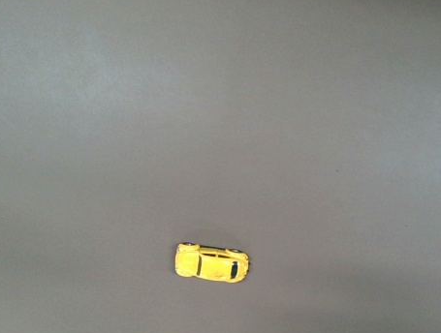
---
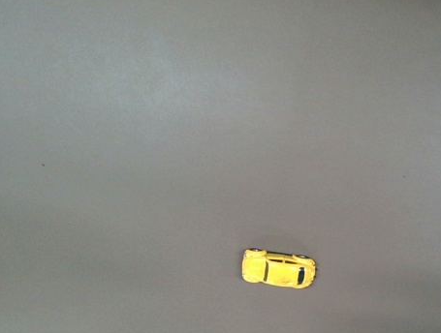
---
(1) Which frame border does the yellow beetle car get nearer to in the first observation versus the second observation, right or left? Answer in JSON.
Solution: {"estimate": "left"}
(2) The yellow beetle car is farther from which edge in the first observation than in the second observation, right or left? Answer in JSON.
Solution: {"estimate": "right"}
